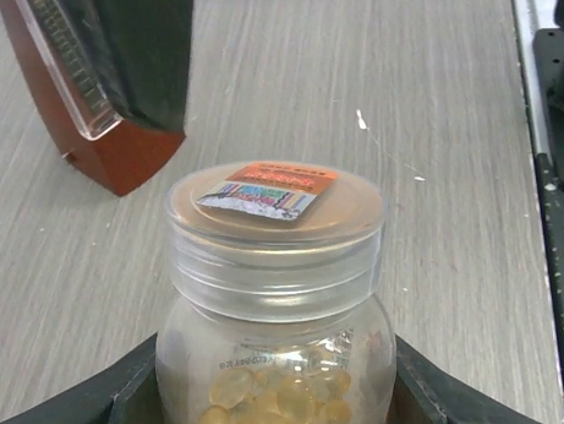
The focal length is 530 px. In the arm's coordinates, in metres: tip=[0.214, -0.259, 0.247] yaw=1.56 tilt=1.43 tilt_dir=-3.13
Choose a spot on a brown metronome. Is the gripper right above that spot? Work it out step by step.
Brown metronome: at (109, 88)
Spot straight below the gripper: (272, 339)
Gap right in the picture ≈ -0.009 m
Gap up in the picture ≈ 0.000 m
Picture right, in the arm's axes = (cos(yaw), sin(yaw)) = (cos(1.56), sin(1.56)) = (0.011, 1.000)
Picture up, in the arm's axes = (-sin(yaw), cos(yaw)) = (-1.000, 0.011)
Move = gap right × picture right + gap up × picture up = -0.009 × (0.011, 1.000) + 0.000 × (-1.000, 0.011) = (0.000, -0.009) m
New position = tip + move = (0.214, -0.259) + (0.000, -0.009) = (0.214, -0.268) m
Distance to move = √(0.000² + (-0.009)²) = 0.009 m
Lined up (within 0.02 m)? 0.009 < 0.02, so yes
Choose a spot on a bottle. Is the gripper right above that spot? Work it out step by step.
Bottle: at (274, 365)
Spot straight below the gripper: (272, 339)
Gap right in the picture ≈ 0.010 m
Gap up in the picture ≈ -0.029 m
Picture right, in the arm's axes = (cos(yaw), sin(yaw)) = (cos(1.56), sin(1.56)) = (0.011, 1.000)
Picture up, in the arm's axes = (-sin(yaw), cos(yaw)) = (-1.000, 0.011)
Move = gap right × picture right + gap up × picture up = 0.010 × (0.011, 1.000) + (-0.029) × (-1.000, 0.011) = (0.029, 0.010) m
New position = tip + move = (0.214, -0.259) + (0.029, 0.010) = (0.243, -0.249) m
Distance to move = √(0.029² + 0.010²) = 0.031 m
Lined up (within 0.02 m)? 0.031 ≥ 0.02, so no
